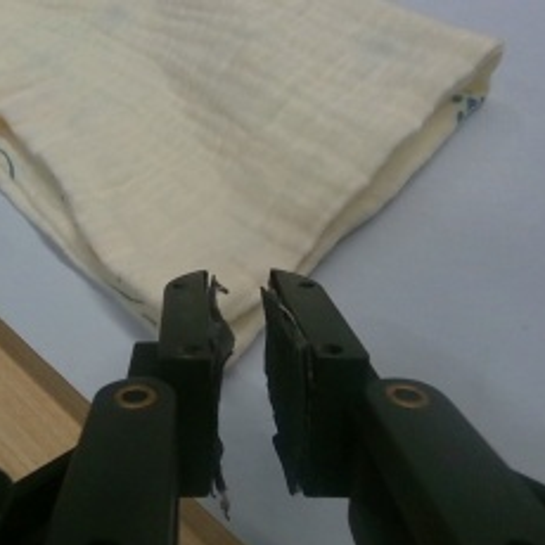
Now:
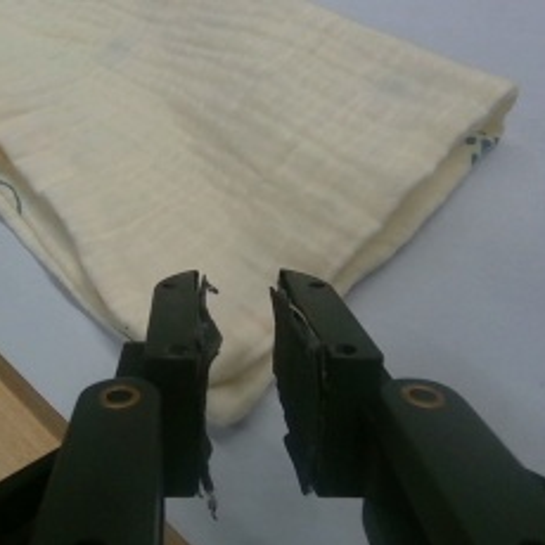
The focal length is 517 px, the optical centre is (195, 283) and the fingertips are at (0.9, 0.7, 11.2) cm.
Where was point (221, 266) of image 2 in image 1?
[213, 223]
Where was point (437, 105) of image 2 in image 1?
[424, 63]
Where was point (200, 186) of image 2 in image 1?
[193, 147]
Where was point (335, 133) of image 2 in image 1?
[323, 91]
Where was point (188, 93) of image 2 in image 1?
[181, 56]
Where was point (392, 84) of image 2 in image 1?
[379, 43]
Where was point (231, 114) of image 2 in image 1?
[221, 75]
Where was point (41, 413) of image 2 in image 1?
[35, 372]
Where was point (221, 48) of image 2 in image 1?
[212, 9]
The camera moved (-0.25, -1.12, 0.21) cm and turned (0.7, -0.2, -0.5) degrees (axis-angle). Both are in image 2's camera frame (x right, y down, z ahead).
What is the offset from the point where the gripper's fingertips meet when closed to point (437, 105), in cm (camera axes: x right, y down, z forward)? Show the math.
In image 1: (424, 63)
Lens distortion: small
Without the rotation = (424, 63) rotated by (-0.7, 0.2, 0.5) degrees = (427, 72)
Parallax in y = 72 − 105 = -33 px
Pixels from centre = 72 − 283 = -211 px
Depth = (focal length × move down − pixels from centre × move ahead) / parallax = (517 × (-1.12) − (-211) × 0.21) / (-33) = (-579.04 − (-44.31)) / (-33) = -534.73 / (-33) = 16.2 cm
Right of the camera = (x − centre x) × depth / focal length = (437 − 195) × 16.2 / 517 = 7.6 cm
Down from the camera = (y − centre y) × depth / focal length = (105 − 283) × 16.2 / 517 = -5.6 cm
From the fingertips = (right, down, depth) − fingertips = (7.6, -5.6, 16.2) − (0.9, 0.7, 11.2) = (6.7, -6.3, 5.0) cm
Is that point where the fingertips would close? no
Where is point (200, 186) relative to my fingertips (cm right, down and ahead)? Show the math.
In image 1: (193, 147)
Lens distortion: small
Without the rotation = (193, 147) rotated by (-0.7, 0.2, 0.5) degrees = (196, 154)
Parallax in y = 154 − 186 = -32 px
Pixels from centre = 154 − 283 = -129 px
Depth = (focal length × move down − pixels from centre × move ahead) / parallax = (517 × (-1.12) − (-129) × 0.21) / (-32) = (-579.04 − (-27.09)) / (-32) = -551.95 / (-32) = 17.2 cm
Right of the camera = (x − centre x) × depth / focal length = (200 − 195) × 17.2 / 517 = 0.2 cm
Down from the camera = (y − centre y) × depth / focal length = (186 − 283) × 17.2 / 517 = -3.2 cm
From the fingertips = (right, down, depth) − fingertips = (0.2, -3.2, 17.2) − (0.9, 0.7, 11.2) = (-0.7, -3.9, 6.0) cm
Is that point where the fingertips would close? no
